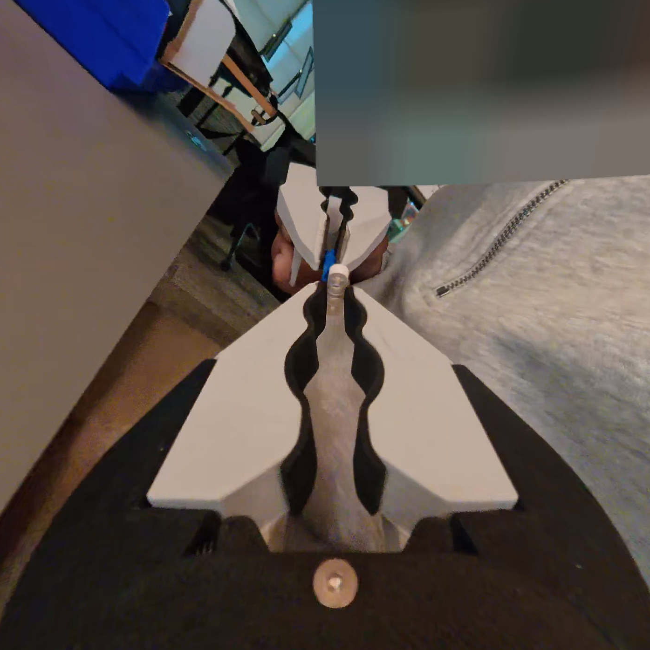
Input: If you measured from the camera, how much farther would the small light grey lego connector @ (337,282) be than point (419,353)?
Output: ~4.5 cm
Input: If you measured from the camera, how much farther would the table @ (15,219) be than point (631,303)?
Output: ~3.7 cm
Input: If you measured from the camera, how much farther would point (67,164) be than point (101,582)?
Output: ~18.9 cm
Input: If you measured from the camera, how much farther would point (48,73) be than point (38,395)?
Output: ~17.7 cm
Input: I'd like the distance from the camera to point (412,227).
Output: ~30.5 cm
